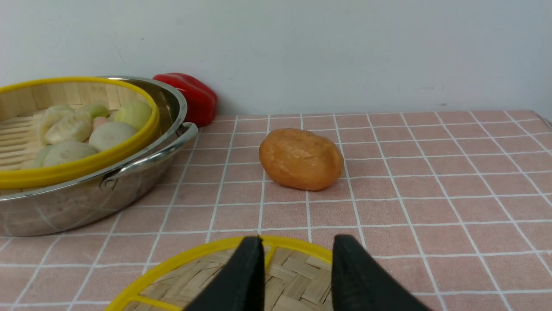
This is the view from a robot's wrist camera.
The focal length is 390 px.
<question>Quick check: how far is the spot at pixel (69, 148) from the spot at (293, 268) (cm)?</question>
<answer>approximately 24.5 centimetres</answer>
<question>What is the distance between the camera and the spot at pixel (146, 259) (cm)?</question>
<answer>approximately 35.2 centimetres</answer>
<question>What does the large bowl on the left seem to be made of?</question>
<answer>Shiny metal</answer>
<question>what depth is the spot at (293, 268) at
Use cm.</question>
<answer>approximately 31.6 centimetres</answer>
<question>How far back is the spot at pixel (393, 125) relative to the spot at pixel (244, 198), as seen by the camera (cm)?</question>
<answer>approximately 10.6 centimetres</answer>
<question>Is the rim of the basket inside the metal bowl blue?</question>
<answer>No, the rim of that basket is yellow.</answer>
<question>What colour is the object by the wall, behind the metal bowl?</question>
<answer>It is red.</answer>
